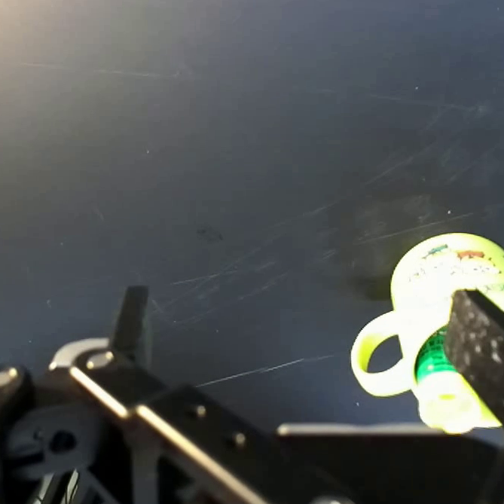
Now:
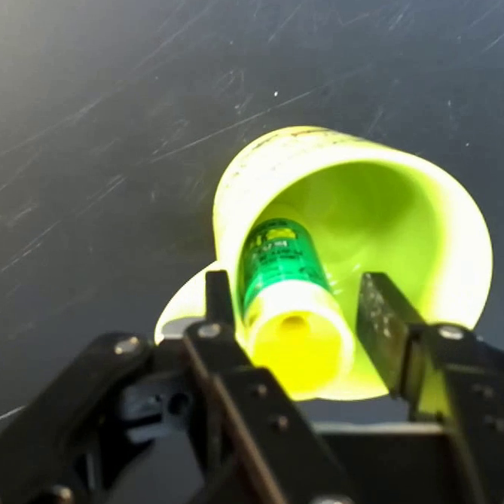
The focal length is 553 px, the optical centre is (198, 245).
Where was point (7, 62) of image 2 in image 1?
[273, 179]
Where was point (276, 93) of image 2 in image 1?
[449, 212]
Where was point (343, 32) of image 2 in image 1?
out of view
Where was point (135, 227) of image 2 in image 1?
[338, 281]
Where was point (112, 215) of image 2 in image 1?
[324, 272]
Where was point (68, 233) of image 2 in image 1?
[293, 279]
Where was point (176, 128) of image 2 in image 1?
[376, 226]
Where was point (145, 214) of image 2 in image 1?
[346, 274]
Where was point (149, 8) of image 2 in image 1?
[371, 155]
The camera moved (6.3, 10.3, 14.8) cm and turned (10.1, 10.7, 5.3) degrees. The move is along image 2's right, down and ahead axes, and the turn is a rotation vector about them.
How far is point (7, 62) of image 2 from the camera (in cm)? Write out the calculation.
Same point in image 1: (273, 179)
Lens distortion: small
With the camera's turn undone = (273, 179) rotated by (-10.1, -10.7, -5.3) degrees = (167, 275)
Parallax in y = 275 - 62 = 213 px
Pixels from centre = 275 - 245 = 30 px
Depth = (focal length * move down - pixels from centre * move ahead) / parallax = (553 * 10.3 - 30 * 14.8) / 213 = (5695.9 - 444) / 213 = 5251.9 / 213 = 24.7 cm
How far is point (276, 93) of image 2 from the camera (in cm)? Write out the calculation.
Same point in image 1: (449, 212)
Lens distortion: small
With the camera's turn undone = (449, 212) rotated by (-10.1, -10.7, -5.3) degrees = (334, 292)
Parallax in y = 292 - 93 = 199 px
Pixels from centre = 292 - 245 = 47 px
Depth = (focal length * move down - pixels from centre * move ahead) / parallax = (553 * 10.3 - 47 * 14.8) / 199 = (5695.9 - 695.6) / 199 = 5000.3 / 199 = 25.1 cm
